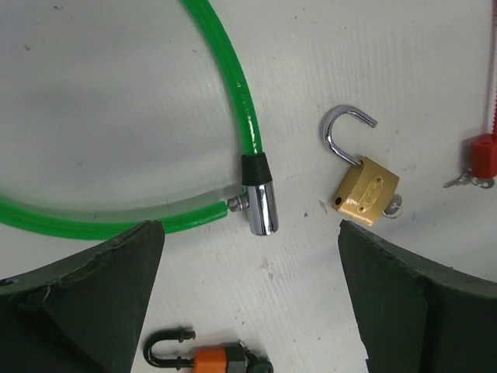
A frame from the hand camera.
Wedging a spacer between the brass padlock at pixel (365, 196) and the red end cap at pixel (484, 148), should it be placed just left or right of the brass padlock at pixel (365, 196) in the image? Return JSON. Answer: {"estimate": "right"}
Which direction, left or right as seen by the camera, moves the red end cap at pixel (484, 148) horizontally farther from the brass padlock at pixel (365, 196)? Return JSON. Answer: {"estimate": "right"}
